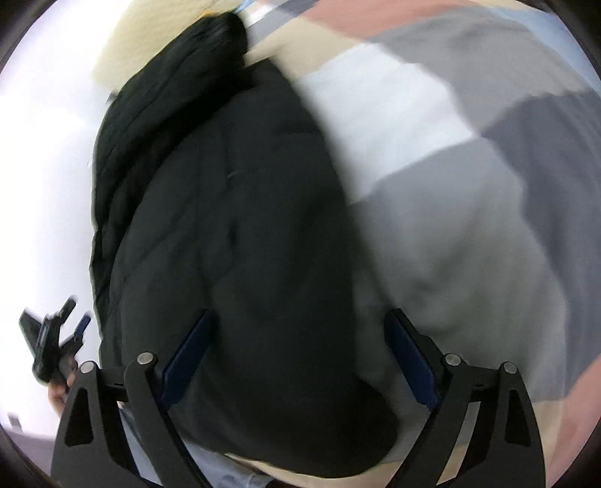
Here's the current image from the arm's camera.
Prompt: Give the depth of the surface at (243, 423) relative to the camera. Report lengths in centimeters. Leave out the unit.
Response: 8.9

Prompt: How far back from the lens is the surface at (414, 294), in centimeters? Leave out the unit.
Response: 10.1

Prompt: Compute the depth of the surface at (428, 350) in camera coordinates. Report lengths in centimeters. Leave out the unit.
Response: 7.5

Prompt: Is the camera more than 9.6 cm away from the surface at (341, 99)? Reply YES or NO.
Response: YES.

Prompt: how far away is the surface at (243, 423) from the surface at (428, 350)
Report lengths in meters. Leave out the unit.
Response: 0.093

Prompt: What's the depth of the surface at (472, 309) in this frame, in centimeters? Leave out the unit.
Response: 8.1

